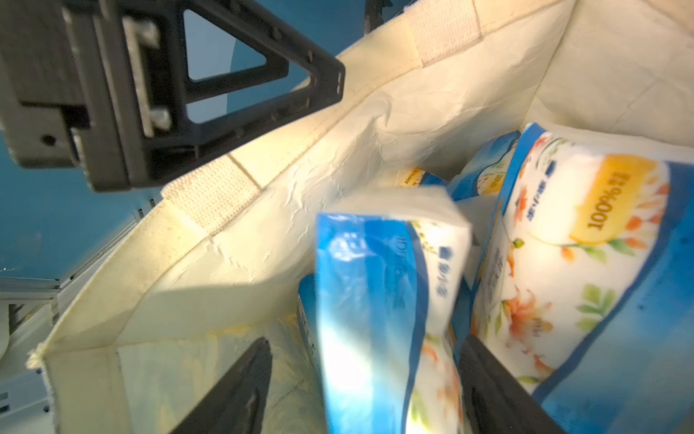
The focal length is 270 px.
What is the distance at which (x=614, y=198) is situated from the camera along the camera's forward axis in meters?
0.092

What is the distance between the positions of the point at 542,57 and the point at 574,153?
0.114m

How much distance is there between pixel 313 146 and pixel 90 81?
0.095m

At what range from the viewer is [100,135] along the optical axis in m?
0.075

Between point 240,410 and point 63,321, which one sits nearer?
point 240,410

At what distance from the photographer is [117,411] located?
0.144 metres

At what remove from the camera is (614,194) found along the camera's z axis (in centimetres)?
9.1

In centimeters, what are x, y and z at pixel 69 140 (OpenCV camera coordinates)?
(-7.6, -1.9, 7.4)

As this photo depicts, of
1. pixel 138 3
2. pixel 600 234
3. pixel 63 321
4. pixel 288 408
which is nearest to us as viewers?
pixel 138 3

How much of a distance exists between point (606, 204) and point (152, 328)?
9.19 inches

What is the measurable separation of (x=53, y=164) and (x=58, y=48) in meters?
0.029

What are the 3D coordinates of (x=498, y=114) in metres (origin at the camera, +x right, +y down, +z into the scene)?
(0.125, -0.079, 0.212)

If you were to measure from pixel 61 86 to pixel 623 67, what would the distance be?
25.0cm

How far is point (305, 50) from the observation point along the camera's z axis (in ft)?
0.378

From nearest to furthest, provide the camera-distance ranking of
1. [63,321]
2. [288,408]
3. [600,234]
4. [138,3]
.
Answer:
[138,3]
[600,234]
[63,321]
[288,408]

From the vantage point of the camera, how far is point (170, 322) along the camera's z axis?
0.173 meters

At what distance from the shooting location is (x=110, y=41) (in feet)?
0.220

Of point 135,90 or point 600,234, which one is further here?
point 600,234

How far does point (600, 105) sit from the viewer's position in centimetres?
16.9

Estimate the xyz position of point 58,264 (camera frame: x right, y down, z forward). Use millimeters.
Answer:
(-576, 89, 555)

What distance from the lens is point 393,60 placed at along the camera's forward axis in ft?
0.498

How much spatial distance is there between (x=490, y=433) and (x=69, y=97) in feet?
0.462

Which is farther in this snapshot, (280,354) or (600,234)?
(280,354)
